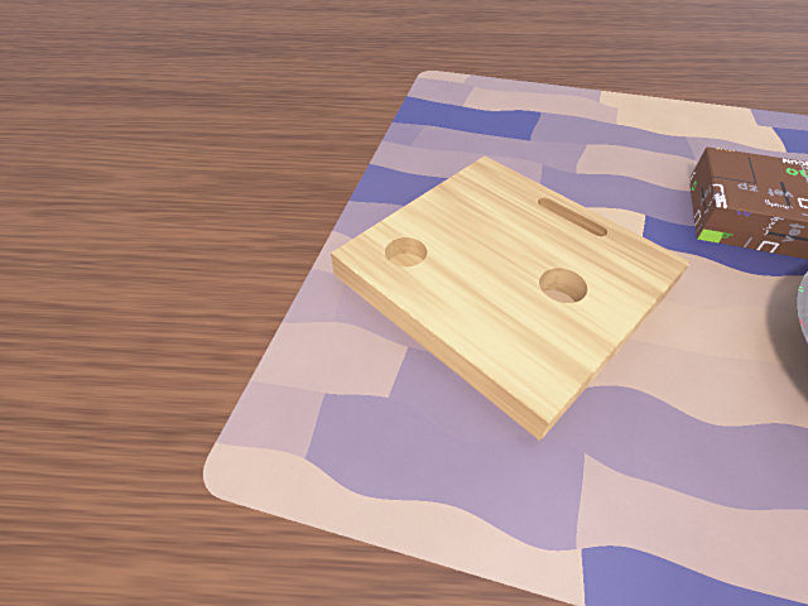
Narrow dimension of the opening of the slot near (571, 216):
1 cm
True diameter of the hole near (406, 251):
2 cm
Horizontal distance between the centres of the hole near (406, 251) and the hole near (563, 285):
8 cm
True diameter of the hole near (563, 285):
2 cm
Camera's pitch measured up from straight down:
40°
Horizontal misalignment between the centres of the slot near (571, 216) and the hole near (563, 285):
5 cm
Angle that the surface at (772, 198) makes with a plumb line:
90°
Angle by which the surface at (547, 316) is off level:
0°
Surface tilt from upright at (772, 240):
0°
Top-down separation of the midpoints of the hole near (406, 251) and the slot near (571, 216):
9 cm
